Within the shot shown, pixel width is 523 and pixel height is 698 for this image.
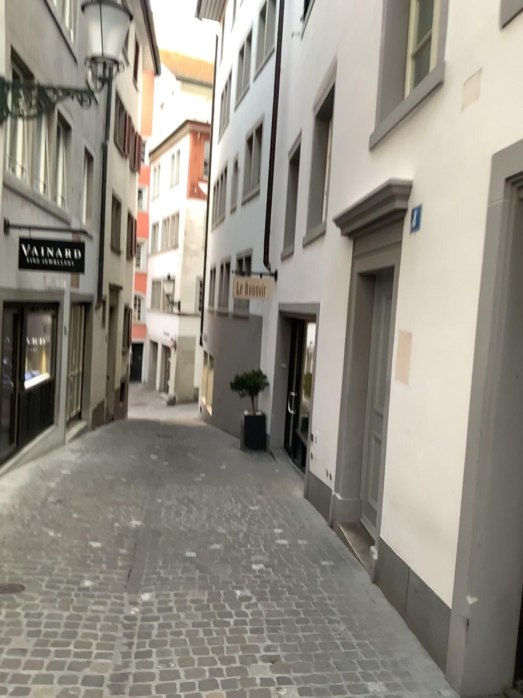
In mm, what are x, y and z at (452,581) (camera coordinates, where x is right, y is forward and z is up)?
(905, 2783, -1115)

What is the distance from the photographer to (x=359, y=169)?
4.90m

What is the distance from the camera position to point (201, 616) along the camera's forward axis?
340 cm

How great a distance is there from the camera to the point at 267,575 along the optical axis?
4.08 meters

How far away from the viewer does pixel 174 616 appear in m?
3.39

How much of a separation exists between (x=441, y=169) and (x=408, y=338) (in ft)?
3.41

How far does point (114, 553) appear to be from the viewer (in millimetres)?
4352

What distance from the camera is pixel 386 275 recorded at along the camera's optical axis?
4.41m

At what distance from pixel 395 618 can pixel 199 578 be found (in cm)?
133

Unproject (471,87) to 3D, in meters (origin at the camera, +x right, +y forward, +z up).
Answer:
(1.04, 2.91, 1.29)

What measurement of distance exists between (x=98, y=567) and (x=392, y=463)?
216 cm

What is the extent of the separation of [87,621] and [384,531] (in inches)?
78.9

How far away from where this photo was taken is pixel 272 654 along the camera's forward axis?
298cm

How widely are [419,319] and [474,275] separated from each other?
2.57 feet

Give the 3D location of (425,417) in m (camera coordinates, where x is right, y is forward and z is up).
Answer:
(0.93, 3.34, -0.40)

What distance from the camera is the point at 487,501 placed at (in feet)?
8.55

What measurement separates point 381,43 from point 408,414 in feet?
10.6

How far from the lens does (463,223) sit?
9.61 ft
